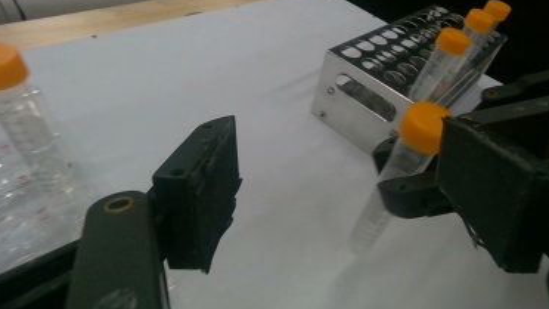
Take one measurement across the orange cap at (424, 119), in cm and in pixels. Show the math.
Physical size: about 2.1 cm
Opposite edges: (416, 149), (429, 102)
Apparent size = sqrt((429 - 416)^2 + (149 - 102)^2) = 49 px
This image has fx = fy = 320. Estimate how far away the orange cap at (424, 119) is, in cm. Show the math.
Depth = focal length * physical size / apparent size = 320 * 2.1 / 49 = 13.7 cm
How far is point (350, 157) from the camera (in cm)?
30.0
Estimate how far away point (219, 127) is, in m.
0.092
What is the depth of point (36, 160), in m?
0.159
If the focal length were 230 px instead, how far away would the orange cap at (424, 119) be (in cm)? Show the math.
Depth = focal length * physical size / apparent size = 230 * 2.1 / 49 = 9.9 cm
